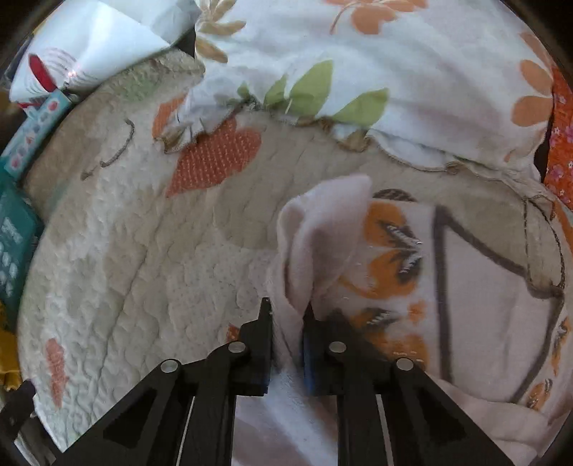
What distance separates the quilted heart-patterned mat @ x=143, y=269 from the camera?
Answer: 147 millimeters
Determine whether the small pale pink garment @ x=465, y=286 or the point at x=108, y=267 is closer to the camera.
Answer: the small pale pink garment @ x=465, y=286
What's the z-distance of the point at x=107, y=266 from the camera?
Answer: 151 millimeters
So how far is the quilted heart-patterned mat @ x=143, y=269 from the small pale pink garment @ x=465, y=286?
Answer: 236 millimeters
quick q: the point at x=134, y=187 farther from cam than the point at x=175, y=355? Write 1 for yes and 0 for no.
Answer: 1
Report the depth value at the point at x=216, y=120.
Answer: 186 millimeters
